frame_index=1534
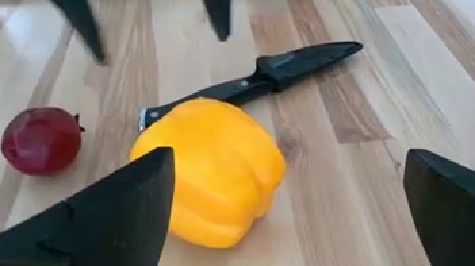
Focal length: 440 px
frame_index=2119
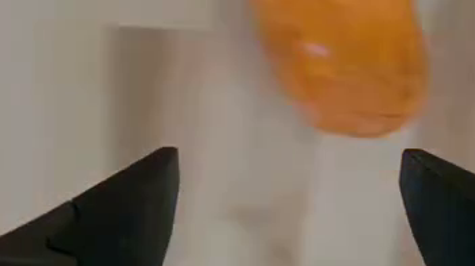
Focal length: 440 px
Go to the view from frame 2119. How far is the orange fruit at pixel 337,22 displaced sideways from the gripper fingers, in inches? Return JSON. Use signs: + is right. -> {"right_in": 0.7}
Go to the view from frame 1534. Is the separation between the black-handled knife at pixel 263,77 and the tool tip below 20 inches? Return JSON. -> {"estimate": true}
